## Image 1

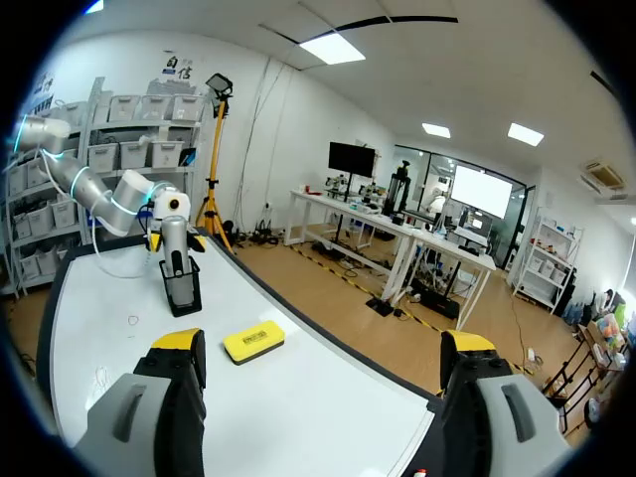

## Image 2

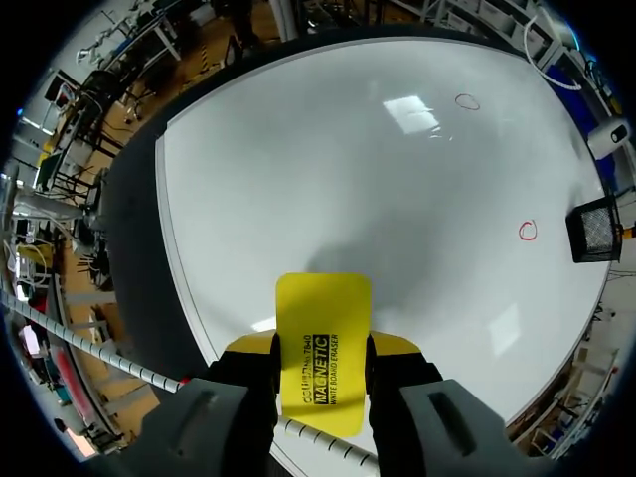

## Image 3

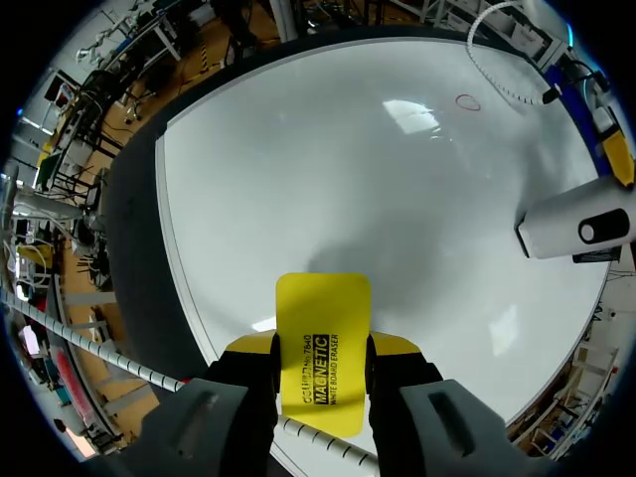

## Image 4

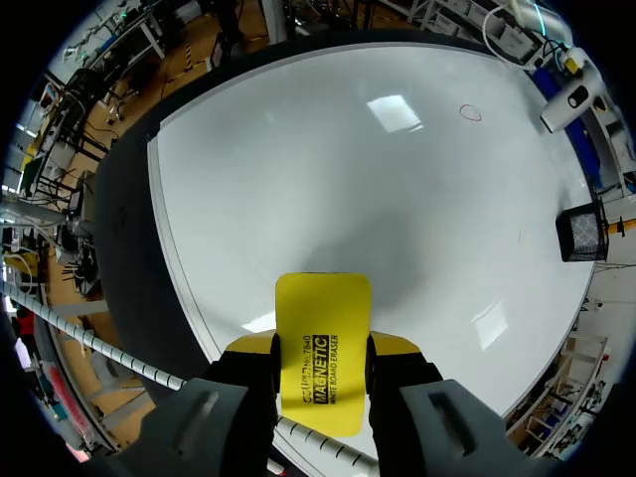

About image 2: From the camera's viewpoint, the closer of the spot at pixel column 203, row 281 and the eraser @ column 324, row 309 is the eraser @ column 324, row 309.
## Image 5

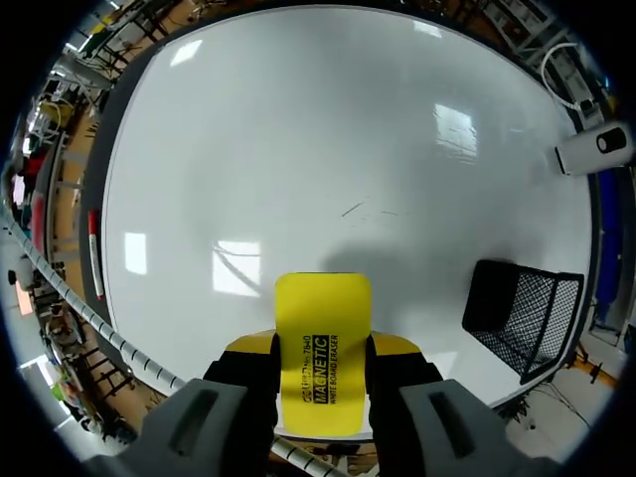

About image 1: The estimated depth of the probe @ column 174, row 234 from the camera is 0.3 m.
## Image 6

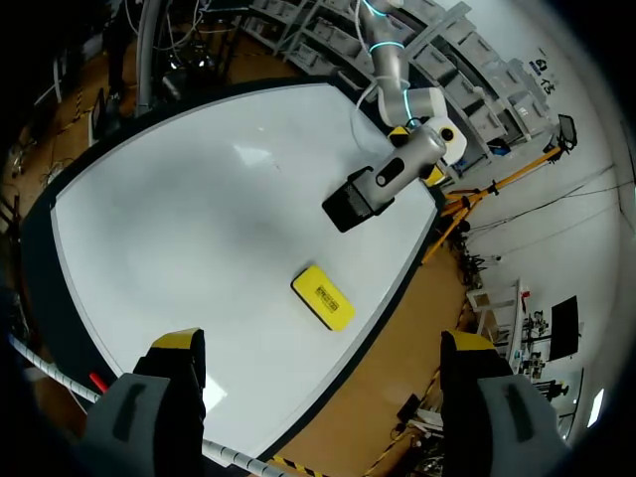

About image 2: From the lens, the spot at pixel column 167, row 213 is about 0.2 m away.
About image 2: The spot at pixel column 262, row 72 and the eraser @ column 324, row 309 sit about 0.3 m from each other.
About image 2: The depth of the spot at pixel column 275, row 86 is 0.2 m.
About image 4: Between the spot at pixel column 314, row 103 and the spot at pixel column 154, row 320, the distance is 0.3 m.
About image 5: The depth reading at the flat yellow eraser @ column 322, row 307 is 0.1 m.
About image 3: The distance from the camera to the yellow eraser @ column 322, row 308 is 0.1 m.
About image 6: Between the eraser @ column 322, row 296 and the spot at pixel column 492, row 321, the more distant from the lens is the spot at pixel column 492, row 321.
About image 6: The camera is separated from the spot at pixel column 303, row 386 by 0.3 m.
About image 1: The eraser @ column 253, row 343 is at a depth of 0.3 m.
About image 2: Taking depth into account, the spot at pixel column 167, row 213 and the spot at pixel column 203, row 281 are 0.1 m apart.
